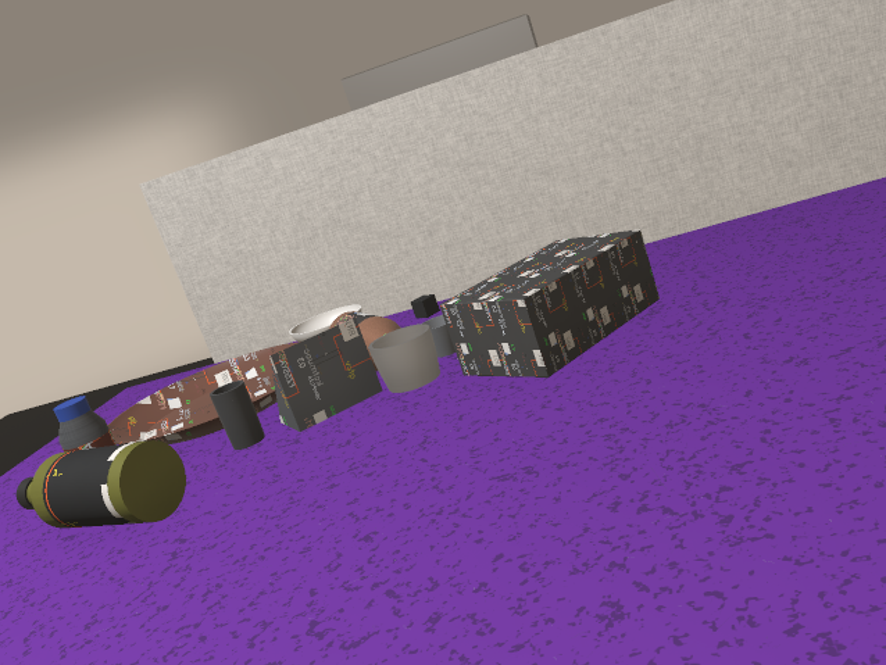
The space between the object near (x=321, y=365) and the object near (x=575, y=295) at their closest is 92 mm.
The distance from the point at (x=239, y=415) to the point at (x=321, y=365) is 91 mm.
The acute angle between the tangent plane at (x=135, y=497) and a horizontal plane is 90°.
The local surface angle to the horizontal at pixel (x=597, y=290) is 90°.
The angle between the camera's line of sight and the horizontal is 14°.
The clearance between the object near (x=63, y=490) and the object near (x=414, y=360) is 202 mm.
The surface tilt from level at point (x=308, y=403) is 90°.
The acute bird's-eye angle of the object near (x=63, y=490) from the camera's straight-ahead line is 57°.
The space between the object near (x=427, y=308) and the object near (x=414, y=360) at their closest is 219 mm.
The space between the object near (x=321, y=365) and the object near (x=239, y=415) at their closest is 22 mm.
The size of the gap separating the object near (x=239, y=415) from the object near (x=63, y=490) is 84 mm.
